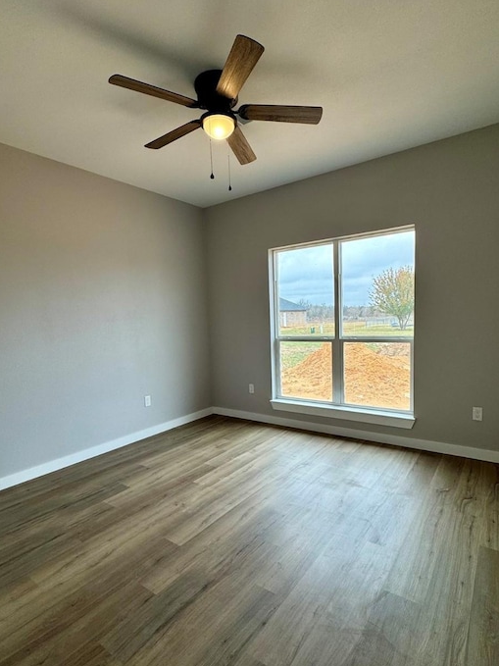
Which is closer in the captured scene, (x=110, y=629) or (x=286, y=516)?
(x=110, y=629)

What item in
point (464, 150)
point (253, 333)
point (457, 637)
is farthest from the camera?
point (253, 333)

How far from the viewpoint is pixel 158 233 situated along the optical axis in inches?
157

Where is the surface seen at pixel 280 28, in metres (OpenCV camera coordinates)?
(0.16, -1.54, 1.77)

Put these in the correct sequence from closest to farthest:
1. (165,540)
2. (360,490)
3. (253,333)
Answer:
(165,540) → (360,490) → (253,333)

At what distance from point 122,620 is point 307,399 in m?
2.81

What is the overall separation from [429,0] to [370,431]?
10.3 ft

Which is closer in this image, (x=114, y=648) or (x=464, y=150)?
(x=114, y=648)

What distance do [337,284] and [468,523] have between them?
239 centimetres

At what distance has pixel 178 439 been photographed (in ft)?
12.0

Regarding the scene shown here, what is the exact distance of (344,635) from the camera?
4.15 ft

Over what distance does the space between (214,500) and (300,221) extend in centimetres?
298

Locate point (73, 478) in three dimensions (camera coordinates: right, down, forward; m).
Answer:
(-1.54, 1.28, 2.83)

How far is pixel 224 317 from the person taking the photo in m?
4.48

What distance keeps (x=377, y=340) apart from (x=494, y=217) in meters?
1.39

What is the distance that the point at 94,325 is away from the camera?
11.1 ft

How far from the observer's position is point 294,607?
141 centimetres

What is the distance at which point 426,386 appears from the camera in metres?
3.03

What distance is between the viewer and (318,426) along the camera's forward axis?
3695 millimetres

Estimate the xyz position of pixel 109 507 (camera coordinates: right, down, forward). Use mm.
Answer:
(-1017, 1274, 2331)

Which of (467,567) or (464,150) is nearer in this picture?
(467,567)

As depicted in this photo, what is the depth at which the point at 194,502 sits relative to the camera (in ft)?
7.63

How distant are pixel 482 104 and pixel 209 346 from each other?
3.66 meters
